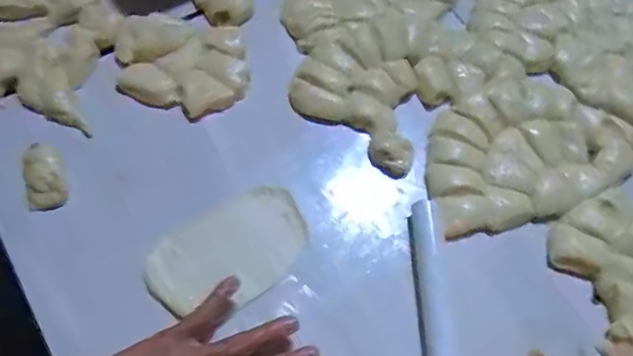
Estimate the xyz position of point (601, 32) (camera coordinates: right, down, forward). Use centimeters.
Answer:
(30.0, -15.3, 54.3)

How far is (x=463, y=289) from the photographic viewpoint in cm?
43.3

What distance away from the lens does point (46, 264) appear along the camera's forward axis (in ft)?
1.83

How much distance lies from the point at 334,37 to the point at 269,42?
0.07 metres

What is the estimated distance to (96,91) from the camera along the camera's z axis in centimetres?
50.1

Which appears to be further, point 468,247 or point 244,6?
point 244,6

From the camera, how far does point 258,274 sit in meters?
0.43

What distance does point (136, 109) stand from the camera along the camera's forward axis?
1.646 ft

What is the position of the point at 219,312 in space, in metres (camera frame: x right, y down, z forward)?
(-0.077, 0.108, 0.407)

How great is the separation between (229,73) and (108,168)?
16.0 cm

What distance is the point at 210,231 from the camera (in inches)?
17.51

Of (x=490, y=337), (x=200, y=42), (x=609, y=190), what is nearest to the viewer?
(x=490, y=337)

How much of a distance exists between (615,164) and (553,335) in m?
0.18

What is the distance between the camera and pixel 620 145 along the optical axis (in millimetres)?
488

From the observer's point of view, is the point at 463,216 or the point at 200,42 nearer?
the point at 463,216

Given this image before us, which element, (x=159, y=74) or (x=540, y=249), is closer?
(x=540, y=249)

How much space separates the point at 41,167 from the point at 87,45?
12.9 cm

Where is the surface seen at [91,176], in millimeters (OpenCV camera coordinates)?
(-229, -1, 527)

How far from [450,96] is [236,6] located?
237mm

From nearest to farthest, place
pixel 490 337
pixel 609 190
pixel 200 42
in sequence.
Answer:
pixel 490 337
pixel 609 190
pixel 200 42

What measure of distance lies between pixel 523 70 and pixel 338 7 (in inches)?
7.74

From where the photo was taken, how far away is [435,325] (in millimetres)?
421

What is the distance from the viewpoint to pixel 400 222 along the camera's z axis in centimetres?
45.5
